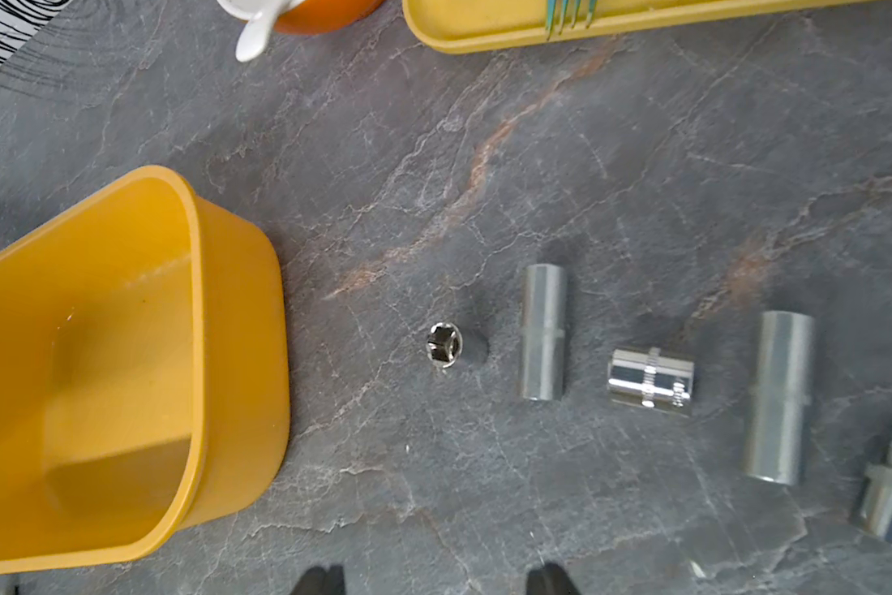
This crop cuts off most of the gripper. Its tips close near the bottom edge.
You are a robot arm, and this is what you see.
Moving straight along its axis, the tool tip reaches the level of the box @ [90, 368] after 24 centimeters.
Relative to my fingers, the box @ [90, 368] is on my left.
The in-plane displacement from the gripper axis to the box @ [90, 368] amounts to 23 centimeters to the left and 12 centimeters down.
